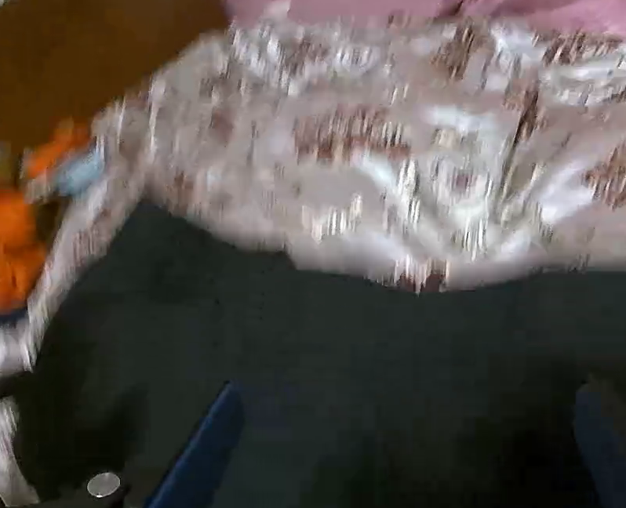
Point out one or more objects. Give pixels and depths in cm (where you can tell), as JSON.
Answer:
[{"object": "garment", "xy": [401, 394]}, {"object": "wooden headboard", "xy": [9, 73], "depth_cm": 98.3}]

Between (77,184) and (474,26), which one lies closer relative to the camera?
(474,26)

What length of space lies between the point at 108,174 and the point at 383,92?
1.889ft

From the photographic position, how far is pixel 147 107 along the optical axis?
1.193 m

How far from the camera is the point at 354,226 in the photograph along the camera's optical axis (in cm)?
52.9

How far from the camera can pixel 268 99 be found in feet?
3.313

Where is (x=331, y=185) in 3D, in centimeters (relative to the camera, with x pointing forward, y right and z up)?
(56.5, 2.1, 8.0)

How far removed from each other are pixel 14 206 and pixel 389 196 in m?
0.687

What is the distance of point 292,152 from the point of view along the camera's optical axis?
0.626 metres

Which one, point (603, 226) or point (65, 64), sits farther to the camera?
point (65, 64)

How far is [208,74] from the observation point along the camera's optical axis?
4.144 feet

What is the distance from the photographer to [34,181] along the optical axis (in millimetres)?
914

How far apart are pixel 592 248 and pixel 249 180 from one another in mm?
404

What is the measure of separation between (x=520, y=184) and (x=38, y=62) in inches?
46.31

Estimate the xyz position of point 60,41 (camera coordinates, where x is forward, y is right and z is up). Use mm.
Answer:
(1079, -699, 550)

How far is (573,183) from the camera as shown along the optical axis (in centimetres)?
44.9

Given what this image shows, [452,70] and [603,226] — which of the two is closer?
[603,226]

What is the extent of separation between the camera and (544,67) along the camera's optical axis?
29.60 inches
